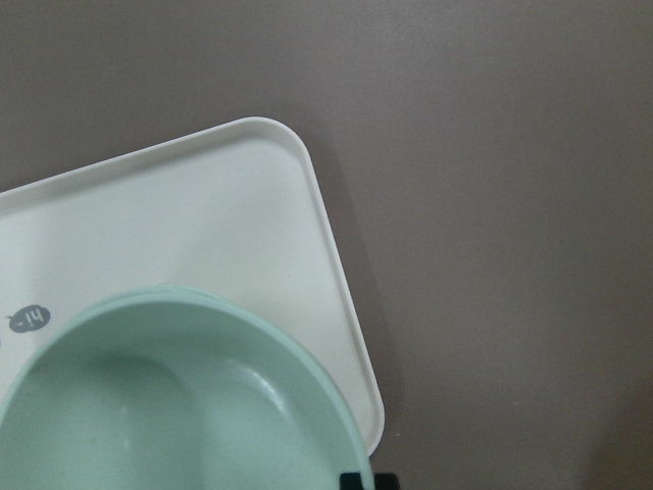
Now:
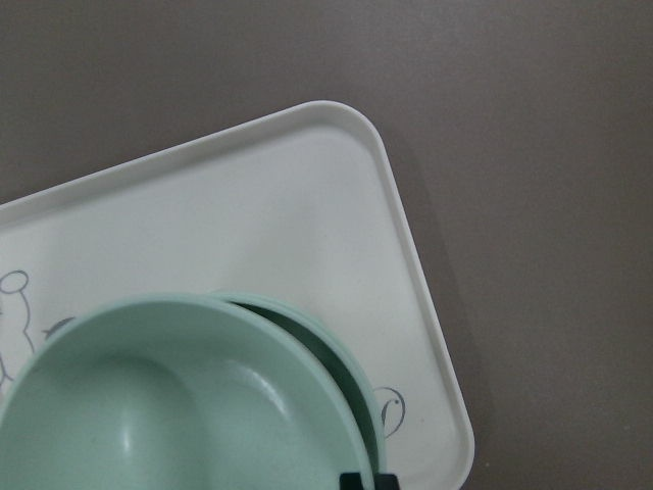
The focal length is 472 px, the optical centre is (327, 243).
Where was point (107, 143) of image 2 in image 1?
[66, 149]
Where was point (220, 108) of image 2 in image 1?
[168, 120]
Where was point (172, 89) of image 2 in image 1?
[125, 101]
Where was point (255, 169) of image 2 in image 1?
[199, 175]
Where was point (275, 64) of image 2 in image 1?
[218, 81]
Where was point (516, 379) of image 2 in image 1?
[423, 361]
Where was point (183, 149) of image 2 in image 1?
[133, 157]
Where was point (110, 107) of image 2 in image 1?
[69, 117]
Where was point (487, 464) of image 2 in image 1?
[396, 434]
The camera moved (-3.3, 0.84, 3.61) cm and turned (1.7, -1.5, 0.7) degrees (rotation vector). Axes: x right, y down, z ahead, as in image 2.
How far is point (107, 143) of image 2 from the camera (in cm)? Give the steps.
In image 1: (66, 149)
Lens distortion: small
Corrected for the turn = (66, 149) rotated by (-1.7, 1.5, -0.7) degrees = (82, 168)
Shift in x = 82 - 107 = -25 px
Pixels from centre = 82 - 327 = -245 px
Depth = (focal length × move right - pixels from centre × move ahead) / shift = (472 × (-3.3) - (-245) × 3.61) / (-25) = (-1557.6 - (-884.45)) / (-25) = -673.15 / (-25) = 26.9 cm
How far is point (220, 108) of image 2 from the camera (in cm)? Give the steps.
In image 1: (168, 120)
Lens distortion: small
Corrected for the turn = (168, 120) rotated by (-1.7, 1.5, -0.7) degrees = (181, 138)
Shift in x = 181 - 220 = -39 px
Pixels from centre = 181 - 327 = -146 px
Depth = (focal length × move right - pixels from centre × move ahead) / shift = (472 × (-3.3) - (-146) × 3.61) / (-39) = (-1557.6 - (-527.06)) / (-39) = -1030.54 / (-39) = 26.4 cm
